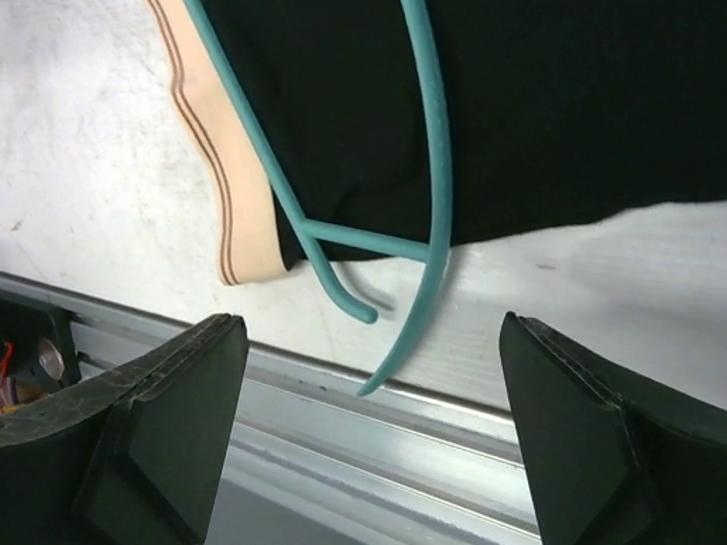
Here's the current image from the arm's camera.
### What's the approach distance from the fingertips to the tan waistband @ (250,244)? (in mm)
77

### Please say if the tan waistband @ (250,244) is on the left or right of the tool.
left

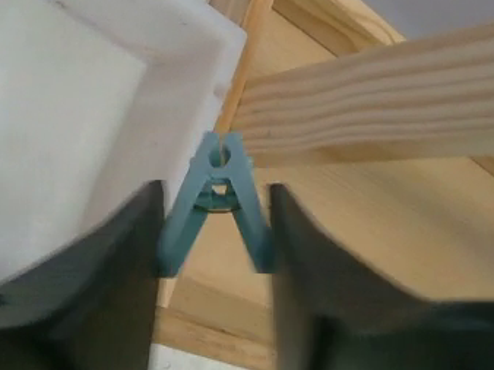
### What's the approach distance from the fingertips to the white basket @ (72,84)? (in mm)
127

### Please say if the white basket @ (72,84) is on the left or right of the tool.
left

